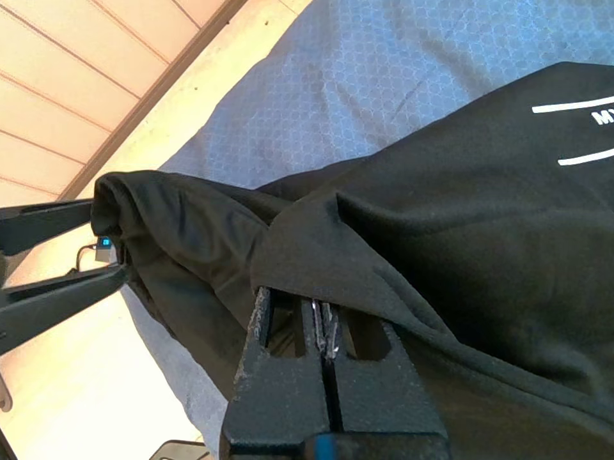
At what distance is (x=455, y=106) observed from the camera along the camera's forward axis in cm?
25.9

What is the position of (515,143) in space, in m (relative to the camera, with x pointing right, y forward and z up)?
(0.097, 0.201, 0.041)

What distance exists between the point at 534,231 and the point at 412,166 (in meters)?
0.059

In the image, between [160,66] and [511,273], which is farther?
[160,66]

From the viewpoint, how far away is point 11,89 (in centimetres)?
87.5

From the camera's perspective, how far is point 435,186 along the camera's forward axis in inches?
7.59

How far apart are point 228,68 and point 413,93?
3.264ft

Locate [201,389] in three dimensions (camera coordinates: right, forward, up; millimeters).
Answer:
(-77, 293, -116)

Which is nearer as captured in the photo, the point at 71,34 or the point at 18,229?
the point at 18,229

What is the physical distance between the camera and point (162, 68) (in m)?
1.102

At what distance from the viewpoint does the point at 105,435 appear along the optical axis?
101.0cm

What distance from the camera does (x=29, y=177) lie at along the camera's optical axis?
1063 mm

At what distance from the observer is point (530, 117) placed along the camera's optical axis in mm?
206

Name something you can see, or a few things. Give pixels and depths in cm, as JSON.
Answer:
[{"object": "shirt", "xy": [503, 223], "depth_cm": 18.1}]

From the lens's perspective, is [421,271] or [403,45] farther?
[403,45]

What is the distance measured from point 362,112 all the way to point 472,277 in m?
0.145

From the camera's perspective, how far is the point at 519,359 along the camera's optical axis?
0.598 feet

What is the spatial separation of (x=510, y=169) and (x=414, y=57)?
119mm
